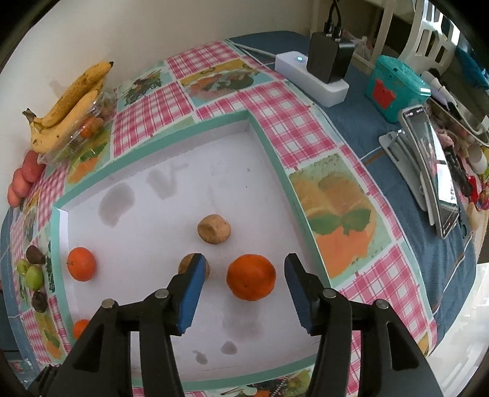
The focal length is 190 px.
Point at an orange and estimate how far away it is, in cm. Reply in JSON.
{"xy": [251, 277], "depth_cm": 12.2}
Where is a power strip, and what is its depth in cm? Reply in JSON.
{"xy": [312, 78], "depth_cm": 18.9}
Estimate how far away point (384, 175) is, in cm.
17.0
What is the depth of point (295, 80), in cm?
21.3
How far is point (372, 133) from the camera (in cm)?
18.8
